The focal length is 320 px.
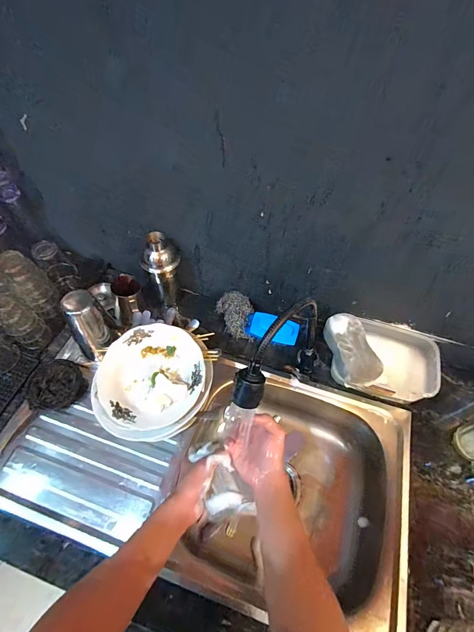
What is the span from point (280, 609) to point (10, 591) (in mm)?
1358

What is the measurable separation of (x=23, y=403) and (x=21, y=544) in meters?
0.238

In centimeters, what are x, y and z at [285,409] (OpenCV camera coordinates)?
(12.3, 23.9, 81.6)

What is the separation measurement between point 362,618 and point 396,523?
0.149 metres

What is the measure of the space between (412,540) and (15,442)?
0.723 meters

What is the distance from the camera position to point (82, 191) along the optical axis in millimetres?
717

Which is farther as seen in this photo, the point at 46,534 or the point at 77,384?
the point at 77,384

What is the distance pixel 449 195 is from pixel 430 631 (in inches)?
25.21

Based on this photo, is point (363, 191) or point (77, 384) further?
point (77, 384)

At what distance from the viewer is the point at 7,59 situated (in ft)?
1.753

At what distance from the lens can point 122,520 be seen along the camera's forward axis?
540 mm

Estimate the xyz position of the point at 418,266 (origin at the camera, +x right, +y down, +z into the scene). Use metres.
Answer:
(0.319, -0.086, 0.560)

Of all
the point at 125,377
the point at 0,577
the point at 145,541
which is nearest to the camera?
the point at 145,541

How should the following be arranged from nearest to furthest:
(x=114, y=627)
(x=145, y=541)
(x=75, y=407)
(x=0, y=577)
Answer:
(x=114, y=627) → (x=145, y=541) → (x=75, y=407) → (x=0, y=577)

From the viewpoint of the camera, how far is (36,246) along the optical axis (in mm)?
702

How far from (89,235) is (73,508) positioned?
58.6 centimetres

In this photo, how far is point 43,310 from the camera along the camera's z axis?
688mm

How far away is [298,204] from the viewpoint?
0.539 meters

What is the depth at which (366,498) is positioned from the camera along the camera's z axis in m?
0.637

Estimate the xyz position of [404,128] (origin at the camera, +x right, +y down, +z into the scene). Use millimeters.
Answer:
(219, -245, 417)

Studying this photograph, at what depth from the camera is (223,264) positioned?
707mm

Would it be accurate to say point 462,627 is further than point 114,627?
Yes

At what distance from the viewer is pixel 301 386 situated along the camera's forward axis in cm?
68.4
